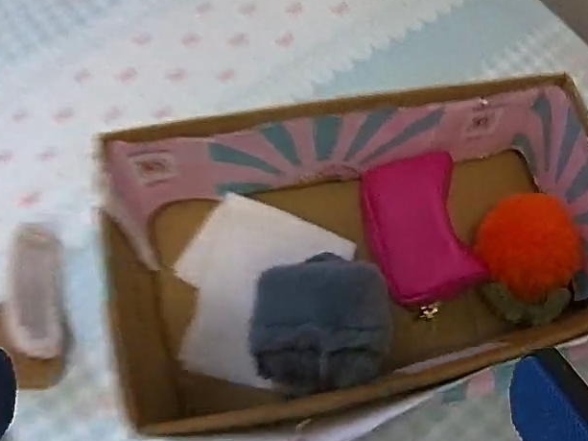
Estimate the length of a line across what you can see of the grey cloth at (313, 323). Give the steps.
Real size ~ 7.8 cm
Opposite edges: (250, 323), (390, 323)
Size in the image = 390 - 250 = 140 px
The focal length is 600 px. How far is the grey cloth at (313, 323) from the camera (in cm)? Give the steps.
Depth = focal length * real size / size in the image = 600 * 7.8 / 140 = 33.4 cm
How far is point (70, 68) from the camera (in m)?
0.47
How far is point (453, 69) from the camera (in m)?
0.48
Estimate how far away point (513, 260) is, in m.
0.35
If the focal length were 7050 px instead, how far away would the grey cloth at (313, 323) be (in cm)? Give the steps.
Depth = focal length * real size / size in the image = 7050 * 7.8 / 140 = 392.8 cm
